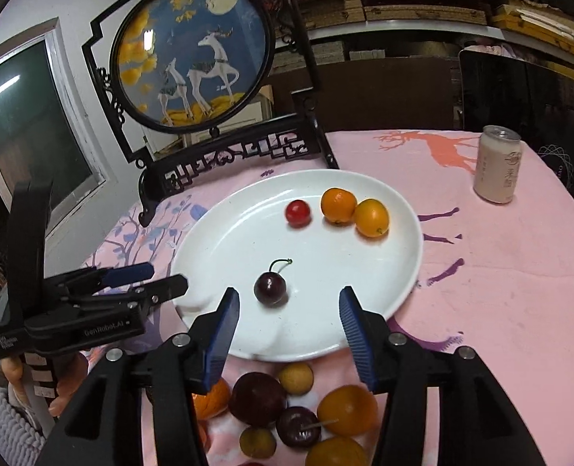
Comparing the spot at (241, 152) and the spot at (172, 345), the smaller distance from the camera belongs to the spot at (172, 345).
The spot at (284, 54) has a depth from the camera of 936 millimetres.
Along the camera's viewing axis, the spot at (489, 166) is 211 millimetres out.
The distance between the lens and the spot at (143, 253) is 350 millimetres.
